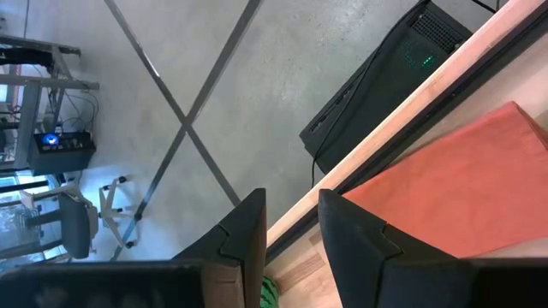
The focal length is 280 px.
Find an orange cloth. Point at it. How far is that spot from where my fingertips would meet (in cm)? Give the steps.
Where the fingertips would meet: pixel (301, 201), depth ≈ 10.9 cm
Orange cloth: pixel (461, 195), depth ≈ 29.4 cm
Ahead = object depth − fingertip depth = 29.4 − 10.9 = 18.5 cm
Right of the fingertips ≈ 18.9 cm
Down from the fingertips ≈ 2.6 cm
Total distance = √(ahead² + right² + down²) = √(18.5² + 18.9² + 2.6²) = 26.6 cm
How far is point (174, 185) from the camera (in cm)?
216.9
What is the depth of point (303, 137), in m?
1.194
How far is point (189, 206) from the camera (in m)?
2.073
